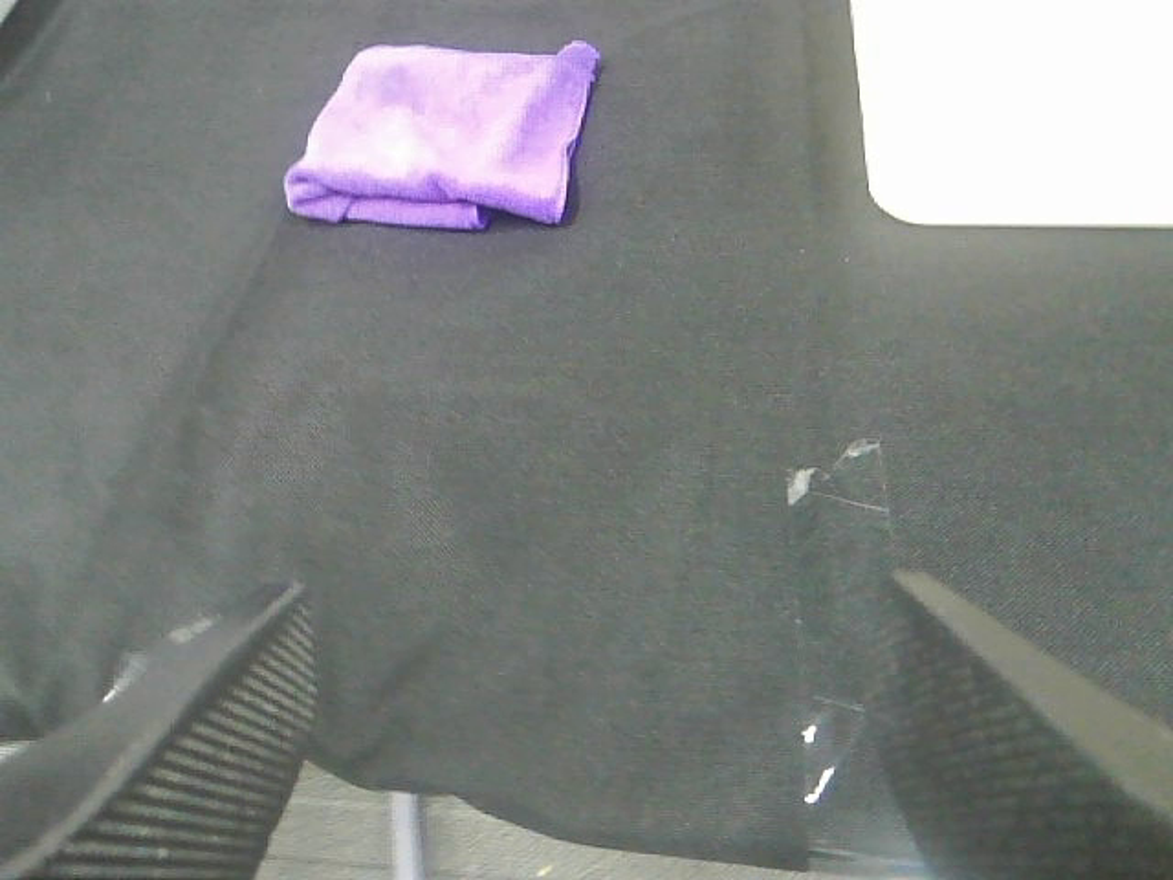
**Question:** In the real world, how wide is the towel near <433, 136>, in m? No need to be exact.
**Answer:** ~0.17 m.

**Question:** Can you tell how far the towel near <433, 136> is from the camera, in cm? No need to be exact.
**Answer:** ~58 cm.

